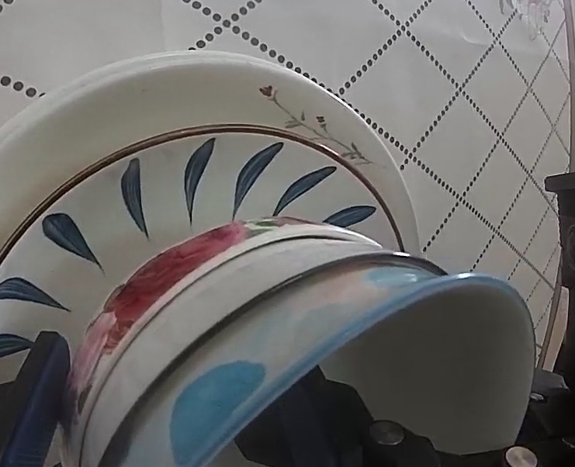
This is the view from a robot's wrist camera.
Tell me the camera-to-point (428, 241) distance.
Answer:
Approx. 11.0 inches.
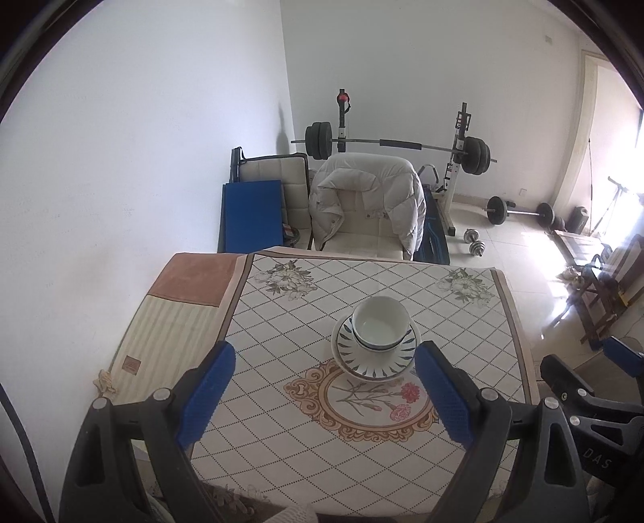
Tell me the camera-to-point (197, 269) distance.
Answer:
Approx. 30.6 inches.
